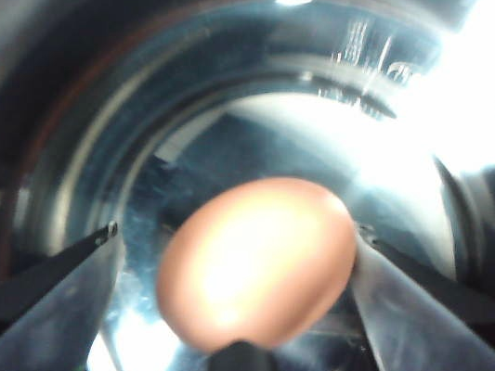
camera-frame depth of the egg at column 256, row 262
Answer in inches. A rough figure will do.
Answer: 4
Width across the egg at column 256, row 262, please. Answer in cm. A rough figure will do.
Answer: 4
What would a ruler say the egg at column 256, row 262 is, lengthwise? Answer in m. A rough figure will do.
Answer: 0.06
